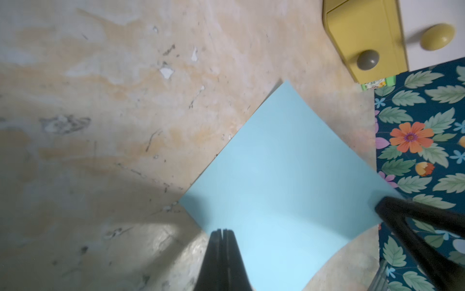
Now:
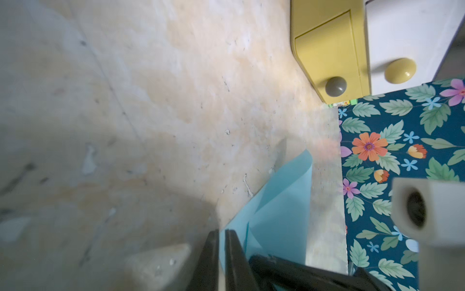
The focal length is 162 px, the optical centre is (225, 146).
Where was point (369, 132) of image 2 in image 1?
[411, 122]
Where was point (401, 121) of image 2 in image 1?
[451, 109]
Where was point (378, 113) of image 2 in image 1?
[423, 101]
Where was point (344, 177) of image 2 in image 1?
[379, 170]
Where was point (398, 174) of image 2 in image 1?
[446, 167]
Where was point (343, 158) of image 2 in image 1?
[378, 150]
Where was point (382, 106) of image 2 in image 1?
[428, 93]
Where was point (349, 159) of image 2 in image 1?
[386, 151]
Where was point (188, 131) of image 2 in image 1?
[242, 59]
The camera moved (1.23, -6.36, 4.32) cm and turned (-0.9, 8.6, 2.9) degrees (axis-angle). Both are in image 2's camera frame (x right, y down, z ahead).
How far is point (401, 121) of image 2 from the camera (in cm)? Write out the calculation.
Same point in image 1: (451, 109)
Lens distortion: small
With the camera's turn undone = (451, 109) rotated by (0.9, -8.6, -2.9) degrees = (390, 104)
Shift in y = 104 - 121 = -17 px
Pixels from centre = 104 - 146 = -42 px
Depth = (focal length * move down - pixels from centre * move ahead) / shift = (162 * (-6.36) - (-42) * 4.32) / (-17) = (-1030.32 - (-181.44)) / (-17) = -848.88 / (-17) = 49.9 cm
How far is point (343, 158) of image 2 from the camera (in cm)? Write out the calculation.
Same point in image 1: (378, 150)
Lens distortion: small
With the camera's turn undone = (378, 150) rotated by (0.9, -8.6, -2.9) degrees = (337, 141)
Shift in y = 141 - 158 = -17 px
Pixels from centre = 141 - 146 = -5 px
Depth = (focal length * move down - pixels from centre * move ahead) / shift = (162 * (-6.36) - (-5) * 4.32) / (-17) = (-1030.32 - (-21.6)) / (-17) = -1008.72 / (-17) = 59.3 cm
